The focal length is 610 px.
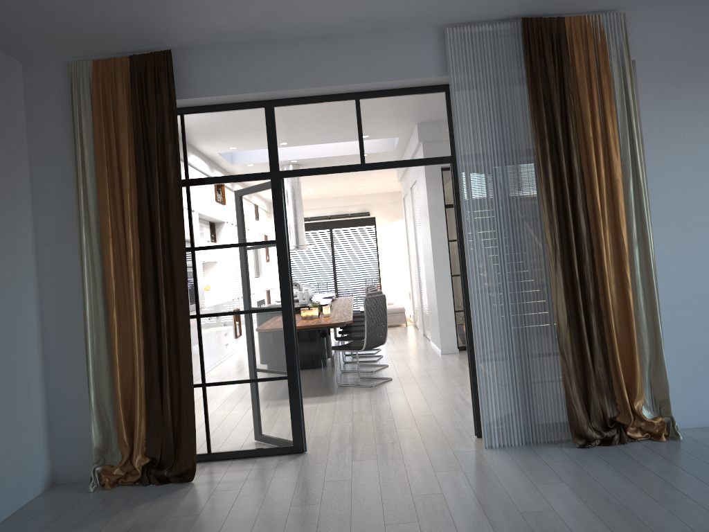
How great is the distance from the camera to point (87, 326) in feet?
14.2

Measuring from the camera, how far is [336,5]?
13.1 feet

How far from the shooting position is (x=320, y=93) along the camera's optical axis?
15.3ft

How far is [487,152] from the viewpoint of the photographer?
445 centimetres

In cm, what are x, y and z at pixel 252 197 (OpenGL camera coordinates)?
(-78, 40, -470)

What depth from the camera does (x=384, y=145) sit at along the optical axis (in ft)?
15.4

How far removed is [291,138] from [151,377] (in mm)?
2035

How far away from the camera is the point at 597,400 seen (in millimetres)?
4252

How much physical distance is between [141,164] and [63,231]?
772mm

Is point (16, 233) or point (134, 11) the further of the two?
point (16, 233)

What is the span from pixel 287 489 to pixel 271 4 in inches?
121

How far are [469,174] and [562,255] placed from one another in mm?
875

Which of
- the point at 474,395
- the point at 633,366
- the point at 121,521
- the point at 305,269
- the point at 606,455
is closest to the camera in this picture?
the point at 121,521

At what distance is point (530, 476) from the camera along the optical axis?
3.76m

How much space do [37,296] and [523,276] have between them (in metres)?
3.51

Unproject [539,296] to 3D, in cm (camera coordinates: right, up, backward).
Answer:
(133, -34, -440)

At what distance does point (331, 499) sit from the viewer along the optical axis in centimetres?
367

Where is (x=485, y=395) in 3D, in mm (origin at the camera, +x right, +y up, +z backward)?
(938, -1043, -4386)

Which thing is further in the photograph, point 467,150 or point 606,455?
point 467,150

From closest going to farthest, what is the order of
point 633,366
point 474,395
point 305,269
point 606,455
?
point 606,455 → point 633,366 → point 474,395 → point 305,269

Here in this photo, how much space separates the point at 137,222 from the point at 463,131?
8.01 ft

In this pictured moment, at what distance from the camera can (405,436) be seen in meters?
4.84
